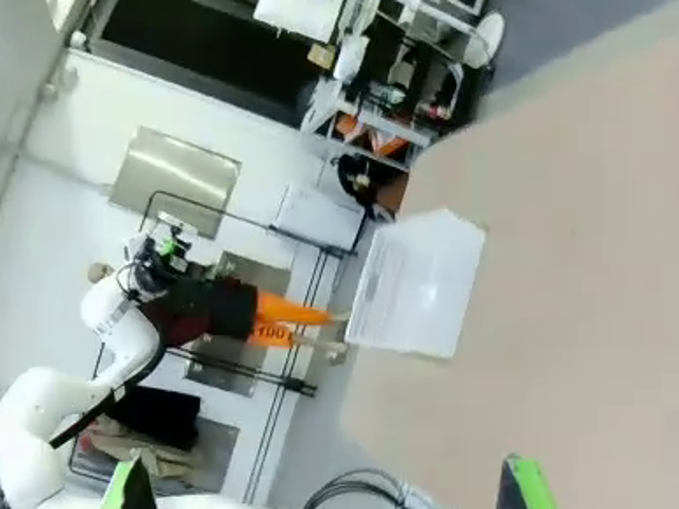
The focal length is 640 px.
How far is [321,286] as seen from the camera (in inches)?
175.67

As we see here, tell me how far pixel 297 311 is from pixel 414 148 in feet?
3.902

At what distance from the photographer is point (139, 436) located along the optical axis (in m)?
3.872

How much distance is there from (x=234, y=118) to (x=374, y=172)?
3.872 ft

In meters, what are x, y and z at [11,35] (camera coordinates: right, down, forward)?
(-1.856, -1.267, 3.166)

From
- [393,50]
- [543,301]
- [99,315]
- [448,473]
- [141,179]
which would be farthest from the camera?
[141,179]

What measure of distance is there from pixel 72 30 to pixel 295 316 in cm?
256.2

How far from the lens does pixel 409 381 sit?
987 millimetres

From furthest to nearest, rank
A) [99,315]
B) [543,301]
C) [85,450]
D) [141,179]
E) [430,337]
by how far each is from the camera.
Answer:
[141,179] → [85,450] → [99,315] → [430,337] → [543,301]

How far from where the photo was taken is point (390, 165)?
12.603ft

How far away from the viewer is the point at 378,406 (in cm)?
106.1

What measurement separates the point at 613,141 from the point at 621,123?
0.077 ft

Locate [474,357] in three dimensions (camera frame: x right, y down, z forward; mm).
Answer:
(179, 135, 826)

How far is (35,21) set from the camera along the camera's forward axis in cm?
344.7

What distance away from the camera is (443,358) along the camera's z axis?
0.904 meters

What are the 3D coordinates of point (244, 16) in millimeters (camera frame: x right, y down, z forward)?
(-696, -1774, 4503)

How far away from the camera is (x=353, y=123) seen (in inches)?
138.88

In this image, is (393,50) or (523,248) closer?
(523,248)

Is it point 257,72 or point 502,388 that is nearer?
point 502,388

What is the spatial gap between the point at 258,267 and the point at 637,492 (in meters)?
3.973

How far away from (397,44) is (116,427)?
2874mm

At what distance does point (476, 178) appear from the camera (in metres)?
1.003

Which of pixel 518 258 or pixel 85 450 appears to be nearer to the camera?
pixel 518 258
